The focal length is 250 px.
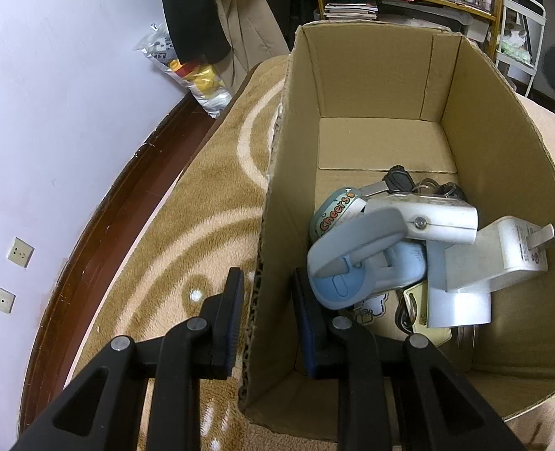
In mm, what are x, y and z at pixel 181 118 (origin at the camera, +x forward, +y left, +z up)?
(1027, 437, 486)

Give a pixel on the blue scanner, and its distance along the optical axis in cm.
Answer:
[357, 271], 8.8 cm

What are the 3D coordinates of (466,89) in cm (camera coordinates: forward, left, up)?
(14.4, -15.9, 10.8)

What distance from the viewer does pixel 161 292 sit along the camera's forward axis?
8.40 inches

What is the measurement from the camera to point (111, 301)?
22.0cm

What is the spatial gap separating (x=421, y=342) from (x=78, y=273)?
1.113 metres

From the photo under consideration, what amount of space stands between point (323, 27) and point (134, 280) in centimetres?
29.0

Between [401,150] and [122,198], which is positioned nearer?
[401,150]

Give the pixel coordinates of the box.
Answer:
(497, 114)

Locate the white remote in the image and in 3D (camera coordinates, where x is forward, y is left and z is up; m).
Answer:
(432, 219), at (0.086, -0.060, 0.001)

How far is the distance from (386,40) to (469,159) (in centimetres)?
12.0

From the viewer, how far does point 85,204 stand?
2.483 ft

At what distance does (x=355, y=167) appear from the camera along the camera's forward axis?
215mm

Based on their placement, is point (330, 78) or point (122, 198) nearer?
point (330, 78)

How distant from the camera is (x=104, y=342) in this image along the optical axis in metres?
0.197

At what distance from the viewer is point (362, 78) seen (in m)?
0.191

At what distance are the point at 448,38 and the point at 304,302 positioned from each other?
224mm

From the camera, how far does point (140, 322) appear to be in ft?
0.663

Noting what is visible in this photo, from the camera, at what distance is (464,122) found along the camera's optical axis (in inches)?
6.37

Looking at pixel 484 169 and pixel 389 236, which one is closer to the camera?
pixel 389 236
